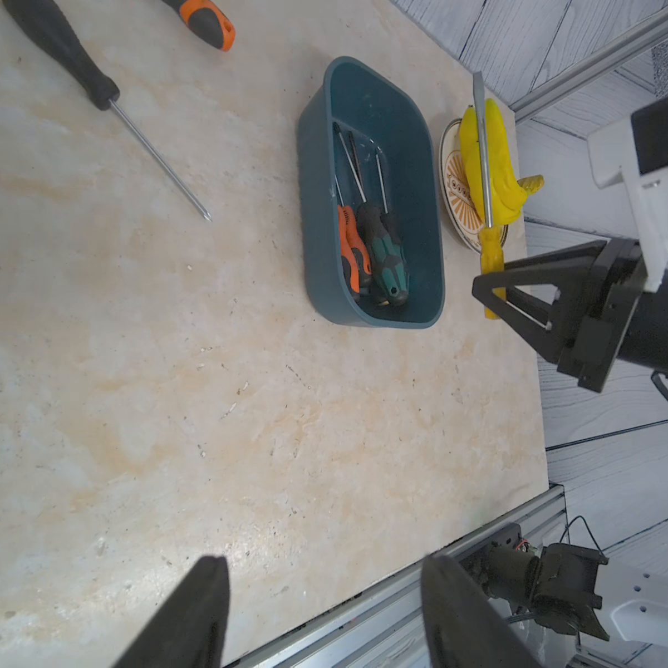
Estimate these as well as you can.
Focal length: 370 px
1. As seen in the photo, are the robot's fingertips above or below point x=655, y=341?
below
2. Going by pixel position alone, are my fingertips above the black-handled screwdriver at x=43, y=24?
no
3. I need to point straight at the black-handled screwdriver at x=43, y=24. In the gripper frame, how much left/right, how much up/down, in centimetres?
left 17.6 centimeters, up 15.7 centimeters
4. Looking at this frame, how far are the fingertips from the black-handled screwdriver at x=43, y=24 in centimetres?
34.2 centimeters
